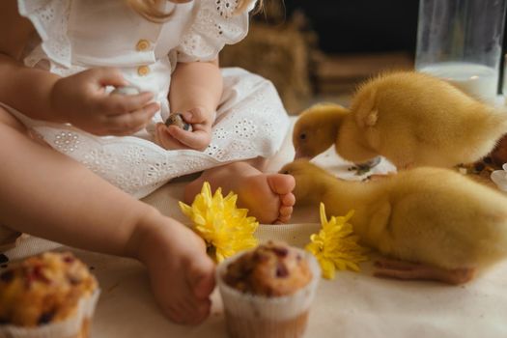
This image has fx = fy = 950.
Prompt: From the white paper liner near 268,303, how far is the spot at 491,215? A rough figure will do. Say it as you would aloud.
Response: Eight inches

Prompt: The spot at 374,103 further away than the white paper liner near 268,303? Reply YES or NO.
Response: YES

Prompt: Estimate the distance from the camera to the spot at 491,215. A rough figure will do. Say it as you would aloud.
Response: Twenty-nine inches

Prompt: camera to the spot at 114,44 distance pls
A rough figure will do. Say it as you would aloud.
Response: Thirty-five inches

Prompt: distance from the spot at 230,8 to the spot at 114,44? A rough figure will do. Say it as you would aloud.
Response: Five inches

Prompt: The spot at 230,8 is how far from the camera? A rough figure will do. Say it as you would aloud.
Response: Thirty-eight inches

